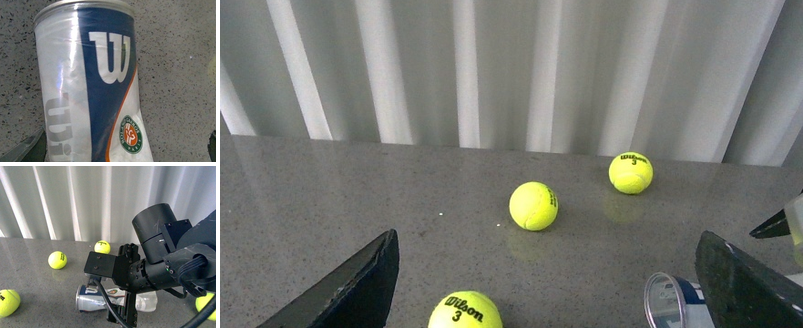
what depth is the can near <99, 118> at
1. 6.4 cm 2. 11.4 cm 3. 3.6 cm 4. 20.2 cm
2.
Does the can near <99, 118> sit on the left-hand side of the gripper in this picture?
1. No 2. Yes
2.
